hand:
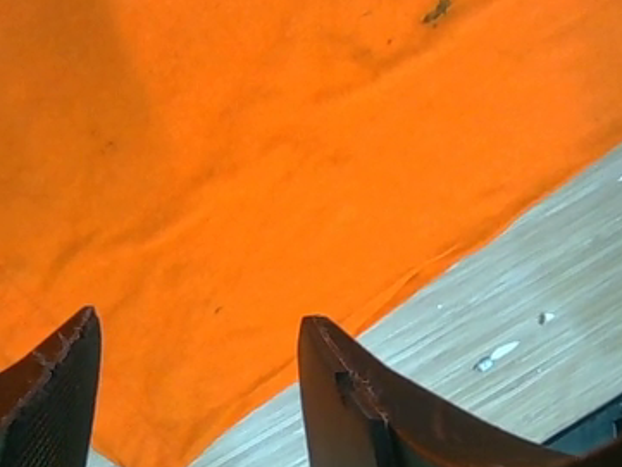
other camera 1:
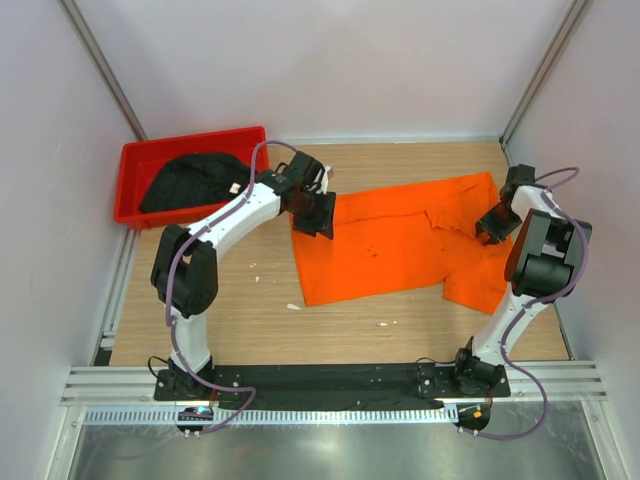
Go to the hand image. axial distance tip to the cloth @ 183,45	11.0 cm
